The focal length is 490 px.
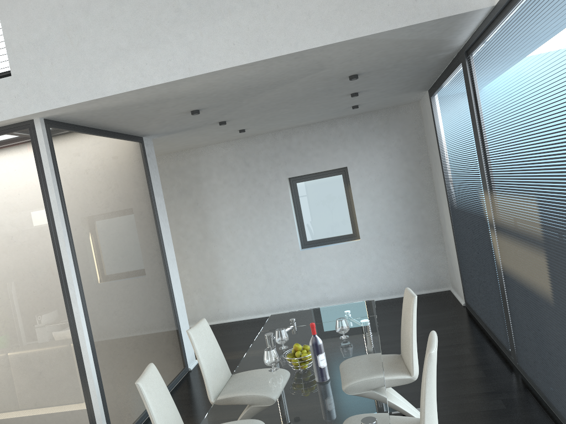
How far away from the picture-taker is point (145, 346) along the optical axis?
4696 mm

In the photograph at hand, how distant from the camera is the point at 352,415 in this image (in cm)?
226

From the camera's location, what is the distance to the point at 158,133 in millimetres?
5467

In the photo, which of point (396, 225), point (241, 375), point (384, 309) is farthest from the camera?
point (396, 225)

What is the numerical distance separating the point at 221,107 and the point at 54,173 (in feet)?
5.32

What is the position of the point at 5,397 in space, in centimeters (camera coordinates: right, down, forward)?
(-222, 149, 393)

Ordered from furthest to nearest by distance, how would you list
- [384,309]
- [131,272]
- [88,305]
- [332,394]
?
[384,309]
[131,272]
[88,305]
[332,394]

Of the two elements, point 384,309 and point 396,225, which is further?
point 396,225

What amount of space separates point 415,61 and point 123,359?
3.62 m

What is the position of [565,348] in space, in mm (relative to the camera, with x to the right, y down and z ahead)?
(1667, 805, 2895)

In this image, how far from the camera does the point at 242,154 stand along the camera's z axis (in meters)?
7.31

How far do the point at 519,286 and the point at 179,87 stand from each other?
2.88 m

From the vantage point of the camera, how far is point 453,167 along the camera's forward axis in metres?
5.23

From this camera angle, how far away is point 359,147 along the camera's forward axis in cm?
704

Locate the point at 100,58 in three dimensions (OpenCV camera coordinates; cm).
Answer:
(-128, -108, 345)

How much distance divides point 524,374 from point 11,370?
4.09m

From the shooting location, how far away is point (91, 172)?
4.31 metres

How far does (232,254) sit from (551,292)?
509 cm

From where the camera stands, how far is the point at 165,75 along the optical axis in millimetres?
3382

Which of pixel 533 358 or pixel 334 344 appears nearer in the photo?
pixel 334 344

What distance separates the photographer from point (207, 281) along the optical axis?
7.53 metres

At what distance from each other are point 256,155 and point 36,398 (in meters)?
4.40
